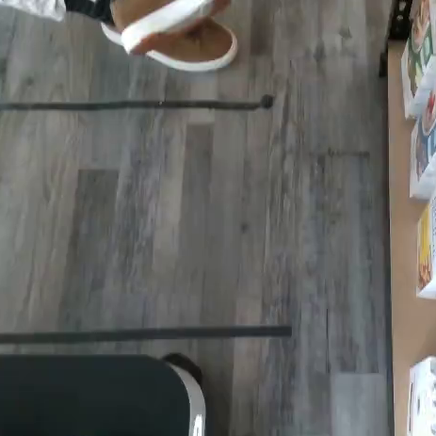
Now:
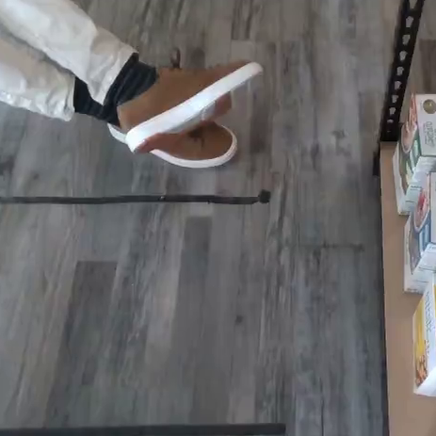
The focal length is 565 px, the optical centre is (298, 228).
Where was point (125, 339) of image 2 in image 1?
[132, 247]
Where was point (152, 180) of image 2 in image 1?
[149, 84]
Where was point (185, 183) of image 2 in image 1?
[184, 87]
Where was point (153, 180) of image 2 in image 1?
[151, 84]
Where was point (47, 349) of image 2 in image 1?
[55, 257]
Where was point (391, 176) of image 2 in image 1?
[399, 78]
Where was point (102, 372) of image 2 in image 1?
[110, 278]
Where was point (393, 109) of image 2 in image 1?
[403, 4]
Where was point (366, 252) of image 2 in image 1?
[372, 159]
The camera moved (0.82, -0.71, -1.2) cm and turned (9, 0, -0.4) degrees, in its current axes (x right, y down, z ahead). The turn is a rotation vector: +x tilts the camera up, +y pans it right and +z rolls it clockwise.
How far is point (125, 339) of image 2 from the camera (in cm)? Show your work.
In image 1: (132, 247)
Lens distortion: small
With the camera's turn undone = (132, 247) rotated by (-9, 0, 0.4) degrees = (129, 336)
Parallax in x = 129 − 125 = 4 px, too small to triangulate
Depth ≈ 107.3 cm
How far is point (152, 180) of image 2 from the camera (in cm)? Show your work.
In image 1: (149, 84)
Lens distortion: small
With the camera's turn undone = (149, 84) rotated by (-9, 0, 0.4) degrees = (154, 175)
Parallax in y = 175 − 180 = -5 px, too small to triangulate
Depth ≈ 124.4 cm
